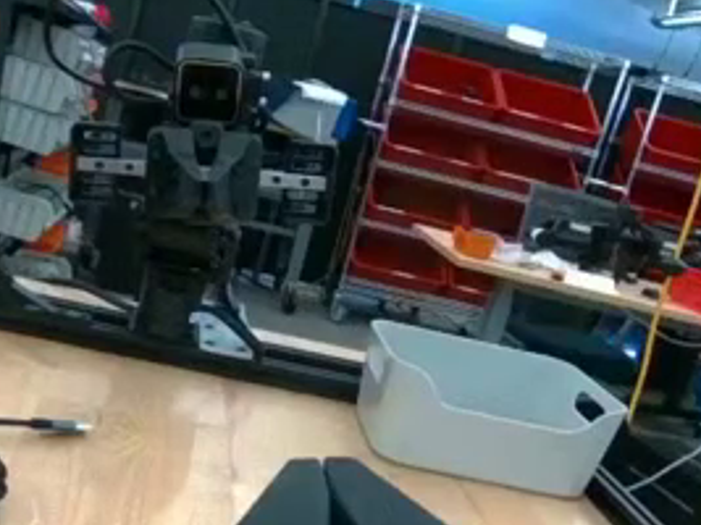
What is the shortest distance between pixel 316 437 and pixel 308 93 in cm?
344.6

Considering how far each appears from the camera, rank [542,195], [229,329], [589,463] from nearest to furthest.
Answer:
[589,463] → [229,329] → [542,195]

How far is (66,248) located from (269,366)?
8.903 feet

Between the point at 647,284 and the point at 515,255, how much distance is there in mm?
455

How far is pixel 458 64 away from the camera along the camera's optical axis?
420.3cm

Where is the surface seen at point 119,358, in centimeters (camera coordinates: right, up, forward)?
(-19.9, -8.2, 70.6)

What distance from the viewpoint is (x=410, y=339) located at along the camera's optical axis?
29.26 inches

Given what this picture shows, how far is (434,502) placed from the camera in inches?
23.47

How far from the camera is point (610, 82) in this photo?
4574mm

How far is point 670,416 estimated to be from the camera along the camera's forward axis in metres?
3.889

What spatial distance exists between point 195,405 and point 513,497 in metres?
0.250

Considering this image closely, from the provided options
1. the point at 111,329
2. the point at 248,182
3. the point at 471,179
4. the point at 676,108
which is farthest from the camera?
the point at 676,108

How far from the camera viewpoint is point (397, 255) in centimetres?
421.3

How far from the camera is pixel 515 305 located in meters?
3.088

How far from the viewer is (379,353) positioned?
69.0 centimetres

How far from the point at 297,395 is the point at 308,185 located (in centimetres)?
21.3

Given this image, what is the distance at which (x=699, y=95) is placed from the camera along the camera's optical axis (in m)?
4.702

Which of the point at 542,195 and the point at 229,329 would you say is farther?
the point at 542,195

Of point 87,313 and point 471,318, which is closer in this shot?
point 87,313

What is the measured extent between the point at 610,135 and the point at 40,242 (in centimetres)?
292.9

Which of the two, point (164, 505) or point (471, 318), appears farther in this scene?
point (471, 318)

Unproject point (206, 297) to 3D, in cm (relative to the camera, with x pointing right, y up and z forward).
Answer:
(-13.1, -3.2, 75.1)

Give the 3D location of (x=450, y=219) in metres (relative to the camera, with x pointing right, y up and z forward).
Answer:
(0.465, 0.201, 4.268)
